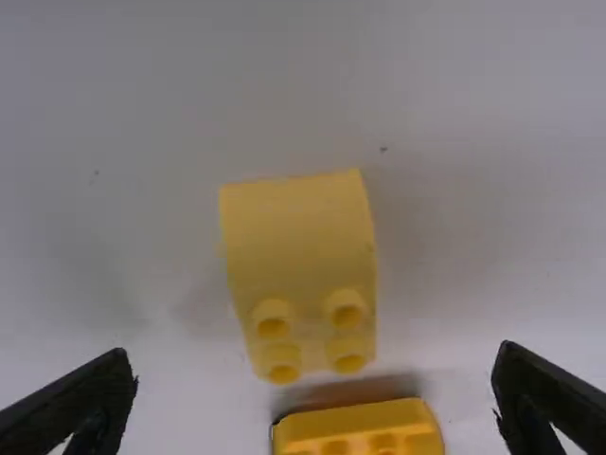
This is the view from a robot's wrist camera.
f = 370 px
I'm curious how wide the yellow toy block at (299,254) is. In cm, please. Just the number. 3.2
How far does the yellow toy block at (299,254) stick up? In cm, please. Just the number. 2.3
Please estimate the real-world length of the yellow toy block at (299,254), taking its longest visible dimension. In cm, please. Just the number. 4.9
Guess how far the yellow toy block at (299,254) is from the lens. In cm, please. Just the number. 7.8
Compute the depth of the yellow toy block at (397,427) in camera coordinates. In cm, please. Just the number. 11.6
